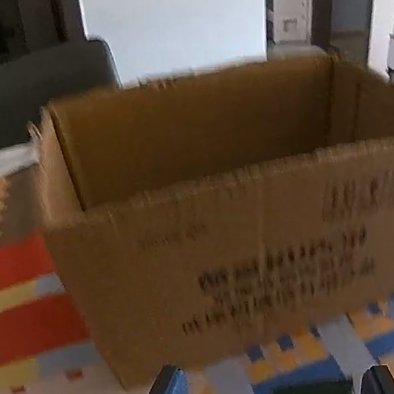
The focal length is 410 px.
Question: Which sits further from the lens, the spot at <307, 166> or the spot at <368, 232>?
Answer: spot at <368, 232>

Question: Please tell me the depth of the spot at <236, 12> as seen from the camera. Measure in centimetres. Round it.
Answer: 132

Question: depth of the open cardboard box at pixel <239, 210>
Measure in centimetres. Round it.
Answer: 19

